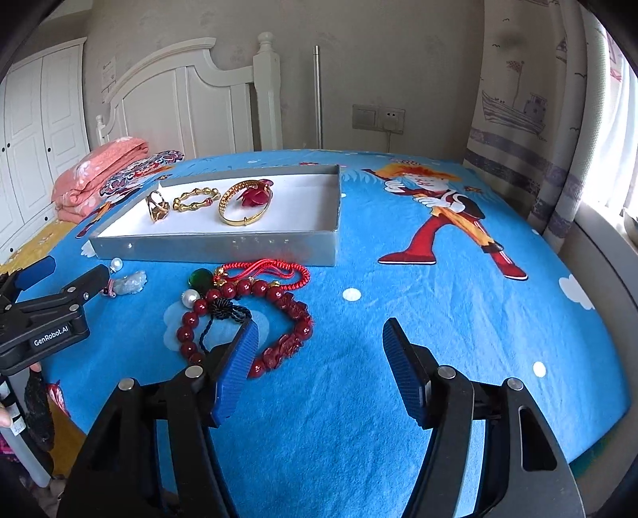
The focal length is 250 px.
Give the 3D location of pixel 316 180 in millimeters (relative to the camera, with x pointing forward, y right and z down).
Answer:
(311, -5, -109)

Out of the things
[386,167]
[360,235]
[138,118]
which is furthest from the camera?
[138,118]

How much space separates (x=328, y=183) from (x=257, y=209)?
101 millimetres

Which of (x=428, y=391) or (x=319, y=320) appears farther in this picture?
(x=319, y=320)

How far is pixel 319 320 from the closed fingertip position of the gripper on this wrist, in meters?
0.02

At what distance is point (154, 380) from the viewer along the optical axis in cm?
11.1

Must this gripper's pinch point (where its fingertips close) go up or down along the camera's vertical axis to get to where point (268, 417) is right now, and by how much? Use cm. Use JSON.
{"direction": "down", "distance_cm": 3.9}

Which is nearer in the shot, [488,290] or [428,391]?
[428,391]

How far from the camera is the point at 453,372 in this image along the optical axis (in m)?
0.07

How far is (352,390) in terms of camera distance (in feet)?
0.37

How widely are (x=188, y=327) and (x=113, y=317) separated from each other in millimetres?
90

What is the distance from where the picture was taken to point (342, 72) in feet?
2.08

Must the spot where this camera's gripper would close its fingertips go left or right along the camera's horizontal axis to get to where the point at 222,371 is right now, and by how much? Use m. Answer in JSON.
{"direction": "left", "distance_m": 0.035}

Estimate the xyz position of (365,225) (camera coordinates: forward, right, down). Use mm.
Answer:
(241, 45, -38)

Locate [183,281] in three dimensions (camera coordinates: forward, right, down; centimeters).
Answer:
(18.1, -11.4, 1.5)

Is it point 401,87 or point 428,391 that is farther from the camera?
point 401,87

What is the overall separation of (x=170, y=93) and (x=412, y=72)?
1025 millimetres

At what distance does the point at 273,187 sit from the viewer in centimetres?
31.4

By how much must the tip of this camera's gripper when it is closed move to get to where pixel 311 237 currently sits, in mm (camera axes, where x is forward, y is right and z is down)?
(43, -8, -55)

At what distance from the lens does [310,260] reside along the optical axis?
187 mm

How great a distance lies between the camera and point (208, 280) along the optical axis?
17.2cm

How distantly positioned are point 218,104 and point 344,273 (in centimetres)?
96.6

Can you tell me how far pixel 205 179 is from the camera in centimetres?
32.1

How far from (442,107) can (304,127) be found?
0.49 meters

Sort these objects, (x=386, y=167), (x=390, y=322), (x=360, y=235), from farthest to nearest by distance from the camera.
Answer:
(x=386, y=167) > (x=360, y=235) > (x=390, y=322)

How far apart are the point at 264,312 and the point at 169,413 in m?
0.11

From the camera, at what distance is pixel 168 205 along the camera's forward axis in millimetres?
276
